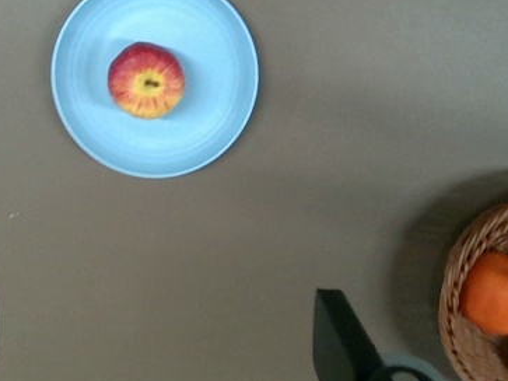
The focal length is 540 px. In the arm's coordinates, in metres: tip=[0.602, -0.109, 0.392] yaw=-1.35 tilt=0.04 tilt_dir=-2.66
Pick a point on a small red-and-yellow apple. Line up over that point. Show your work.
Small red-and-yellow apple: at (146, 77)
Going straight down, the gripper lands at: (175, 128)
Error right in the image ≈ -0.024 m
Error up in the image ≈ 0.054 m
Image right, in the arm's axes = (cos(yaw), sin(yaw)) = (cos(-1.35), sin(-1.35)) = (0.219, -0.976)
Image up, in the arm's axes = (-sin(yaw), cos(yaw)) = (0.976, 0.219)
Move = error right × image right + error up × image up = -0.024 × (0.219, -0.976) + 0.054 × (0.976, 0.219) = (0.047, 0.035) m
Goal = tip + move = (0.602, -0.109) + (0.047, 0.035) = (0.649, -0.074) m
Distance to move = √(0.047² + 0.035²) = 0.059 m
Already lined up (within 0.02 m)? 0.059 ≥ 0.02, so no
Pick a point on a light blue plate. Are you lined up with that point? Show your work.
Light blue plate: at (174, 11)
Going straight down, the gripper lands at: (175, 128)
Error right in the image ≈ 0.002 m
Error up in the image ≈ 0.115 m
Image right, in the arm's axes = (cos(yaw), sin(yaw)) = (cos(-1.35), sin(-1.35)) = (0.219, -0.976)
Image up, in the arm's axes = (-sin(yaw), cos(yaw)) = (0.976, 0.219)
Move = error right × image right + error up × image up = 0.002 × (0.219, -0.976) + 0.115 × (0.976, 0.219) = (0.113, 0.023) m
Goal = tip + move = (0.602, -0.109) + (0.113, 0.023) = (0.715, -0.086) m
Distance to move = √(0.113² + 0.023²) = 0.115 m
Lined up (within 0.02 m)? 0.115 ≥ 0.02, so no
